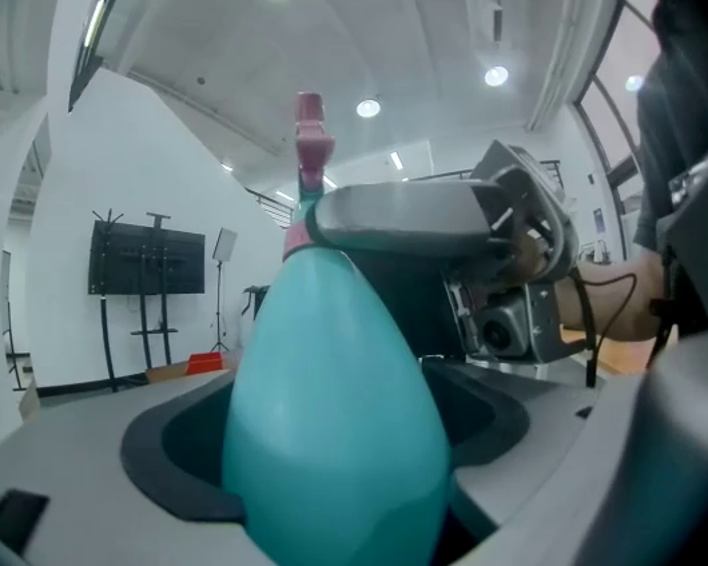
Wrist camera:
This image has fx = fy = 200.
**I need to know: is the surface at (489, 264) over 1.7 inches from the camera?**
yes

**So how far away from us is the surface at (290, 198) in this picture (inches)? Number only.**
191.3

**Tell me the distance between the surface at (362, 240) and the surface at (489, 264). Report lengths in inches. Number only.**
2.4

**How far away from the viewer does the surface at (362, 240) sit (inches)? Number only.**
2.7

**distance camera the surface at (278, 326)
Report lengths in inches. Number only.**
2.4

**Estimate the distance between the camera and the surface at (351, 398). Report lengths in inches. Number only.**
1.9

